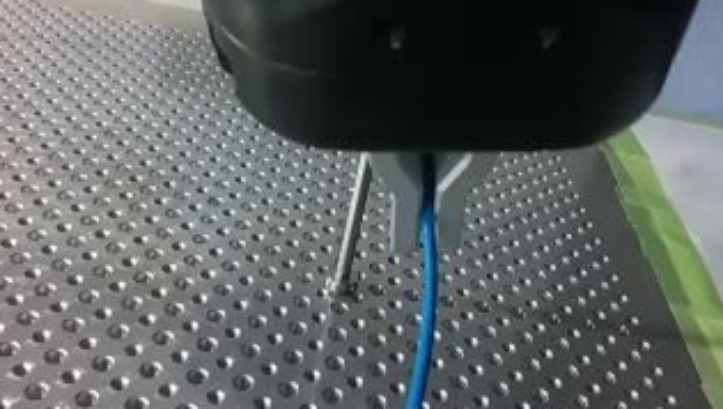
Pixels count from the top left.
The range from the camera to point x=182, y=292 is 35.3 cm.
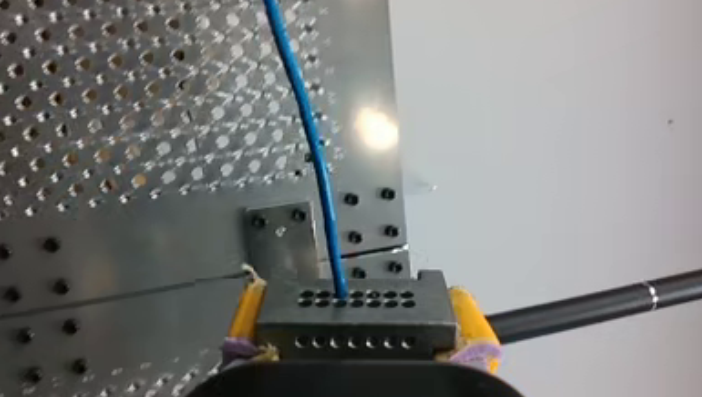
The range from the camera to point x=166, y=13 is 36.6 cm.
